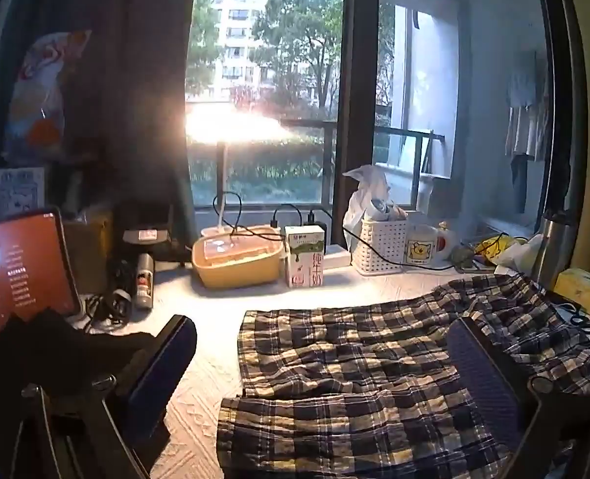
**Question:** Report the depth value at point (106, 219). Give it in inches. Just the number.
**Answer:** 18.1

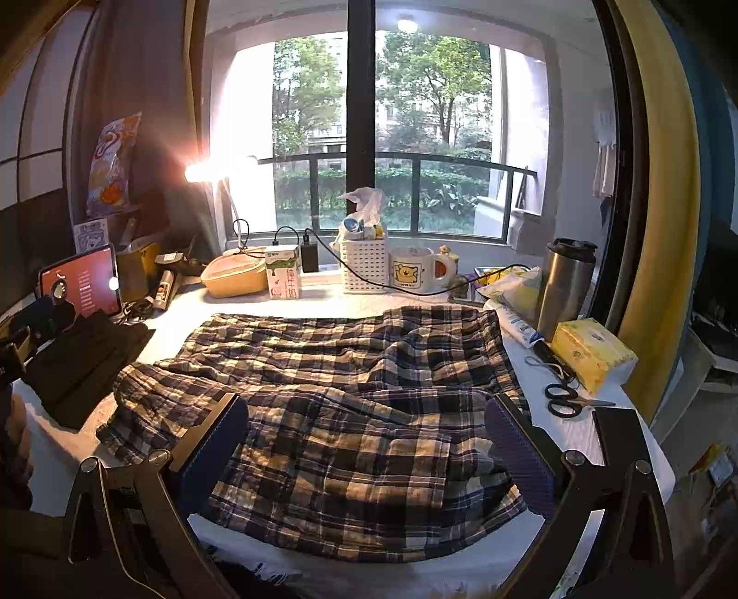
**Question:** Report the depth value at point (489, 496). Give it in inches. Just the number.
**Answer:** 7.2

